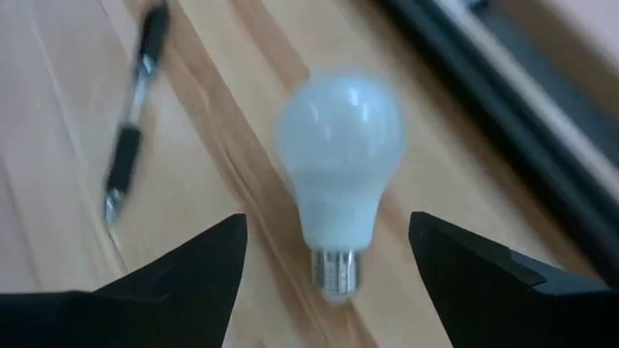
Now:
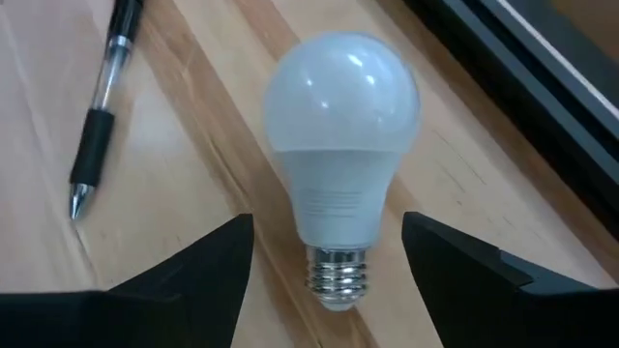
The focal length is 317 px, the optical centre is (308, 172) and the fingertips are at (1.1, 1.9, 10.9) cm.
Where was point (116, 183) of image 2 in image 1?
[144, 190]
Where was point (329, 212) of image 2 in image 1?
[330, 222]
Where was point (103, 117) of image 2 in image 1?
[132, 132]
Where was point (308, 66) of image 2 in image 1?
[316, 100]
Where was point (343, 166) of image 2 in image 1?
[342, 186]
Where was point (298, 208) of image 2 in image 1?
[305, 218]
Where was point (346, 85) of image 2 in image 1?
[347, 118]
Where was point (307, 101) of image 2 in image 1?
[315, 129]
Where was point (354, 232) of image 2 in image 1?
[350, 238]
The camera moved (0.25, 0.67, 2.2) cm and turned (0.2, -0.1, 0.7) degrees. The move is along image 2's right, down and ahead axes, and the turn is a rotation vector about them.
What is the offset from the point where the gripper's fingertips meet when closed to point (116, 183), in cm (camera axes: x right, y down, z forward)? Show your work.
In image 1: (144, 190)
Lens distortion: small
Without the rotation = (144, 190) rotated by (-0.2, 0.1, -0.7) degrees = (145, 193)
Parallax in x = 145 - 116 = 29 px
Pixels from centre = 145 - 308 = -163 px
Depth = (focal length * move right - pixels from centre * move ahead) / parallax = (317 * 0.25 - (-163) * 2.2) / 29 = (79.25 - (-358.6)) / 29 = 437.85 / 29 = 15.1 cm
Right of the camera = (x - centre x) * depth / focal length = (116 - 308) * 15.1 / 317 = -9.1 cm
Down from the camera = (y - centre y) * depth / focal length = (183 - 172) * 15.1 / 317 = 0.5 cm
From the fingertips = (right, down, depth) - fingertips = (-9.1, 0.5, 15.1) - (1.1, 1.9, 10.9) = (-10.2, -1.4, 4.2) cm
Between the fingers? no
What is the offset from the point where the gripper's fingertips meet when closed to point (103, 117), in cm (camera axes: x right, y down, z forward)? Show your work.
In image 1: (132, 132)
Lens distortion: small
Without the rotation = (132, 132) rotated by (-0.2, 0.1, -0.7) degrees = (132, 135)
Parallax in x = 132 - 103 = 29 px
Pixels from centre = 132 - 308 = -176 px
Depth = (focal length * move right - pixels from centre * move ahead) / parallax = (317 * 0.25 - (-176) * 2.2) / 29 = (79.25 - (-387.2)) / 29 = 466.45 / 29 = 16.1 cm
Right of the camera = (x - centre x) * depth / focal length = (103 - 308) * 16.1 / 317 = -10.4 cm
Down from the camera = (y - centre y) * depth / focal length = (117 - 172) * 16.1 / 317 = -2.8 cm
From the fingertips = (right, down, depth) - fingertips = (-10.4, -2.8, 16.1) - (1.1, 1.9, 10.9) = (-11.5, -4.7, 5.2) cm
Between the fingers? no
